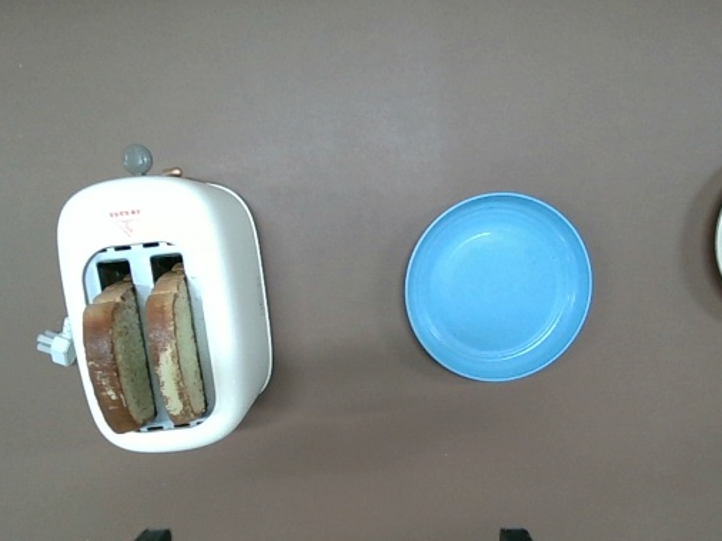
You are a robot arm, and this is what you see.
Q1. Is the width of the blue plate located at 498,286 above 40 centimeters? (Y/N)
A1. N.

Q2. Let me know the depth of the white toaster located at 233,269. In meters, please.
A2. 0.45 meters.

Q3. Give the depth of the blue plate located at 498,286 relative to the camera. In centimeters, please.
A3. 60 centimeters.

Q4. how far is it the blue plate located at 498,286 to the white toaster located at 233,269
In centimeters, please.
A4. 29 centimeters.

